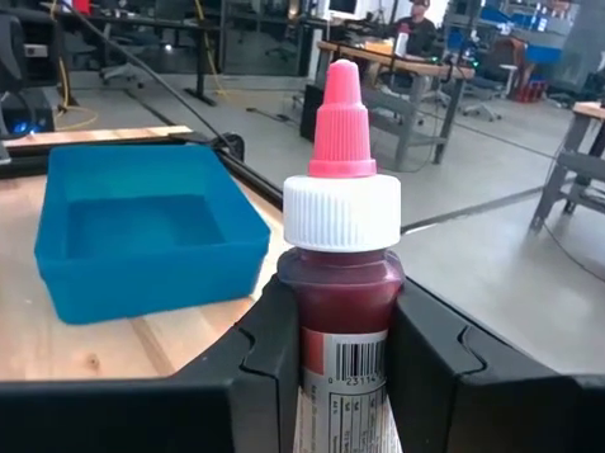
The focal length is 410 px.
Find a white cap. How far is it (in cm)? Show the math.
Position in the image: (341, 211)
Edges: (283, 213), (400, 213)
Size in pixels = 400 - 283 = 117 px
Real size ≈ 2.5 cm
Depth = focal length · real size / size in pixels = 410 · 2.5 / 117 = 8.8 cm
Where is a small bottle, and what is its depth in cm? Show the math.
Position in the image: (341, 268)
Edges: (280, 258), (397, 258)
Size in pixels = 397 - 280 = 117 px
Real size ≈ 2.6 cm
Depth = focal length · real size / size in pixels = 410 · 2.6 / 117 = 9.1 cm
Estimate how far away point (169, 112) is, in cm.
365.7
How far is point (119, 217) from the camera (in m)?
0.489
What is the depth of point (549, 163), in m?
4.230
